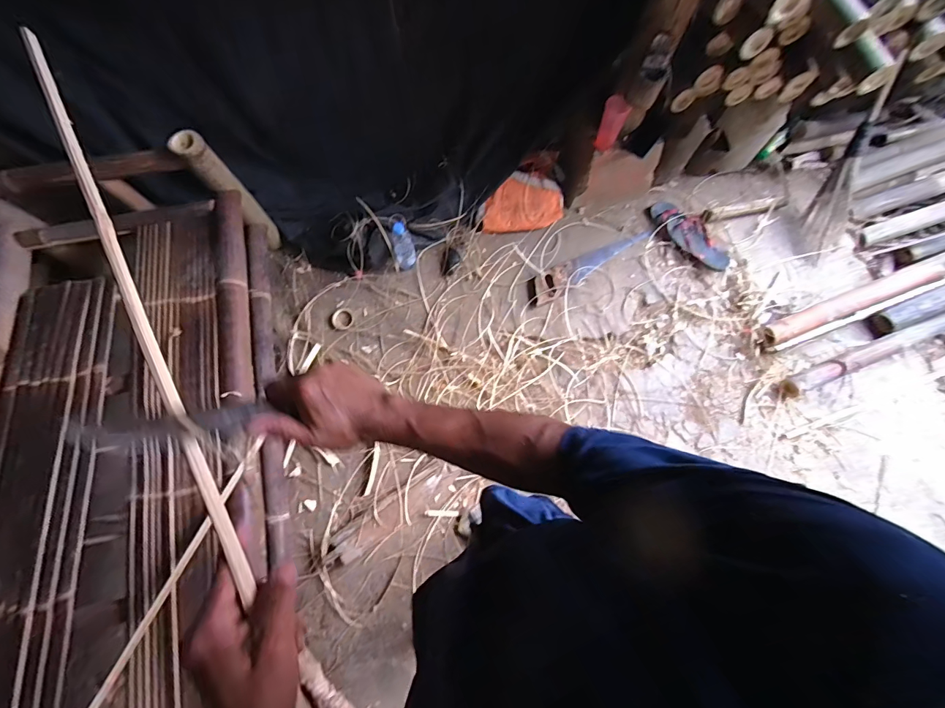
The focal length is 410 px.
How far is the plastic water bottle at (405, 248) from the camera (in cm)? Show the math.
Edge pixels: (397, 220), (408, 270)
True size ≈ 17.3 cm
Size in the image = √((408 − 397)² + (270 − 220)²) = 51 px
Distance = focal length × true size ÷ size in the image = 410 × 17.3 ÷ 51 = 139.1 cm
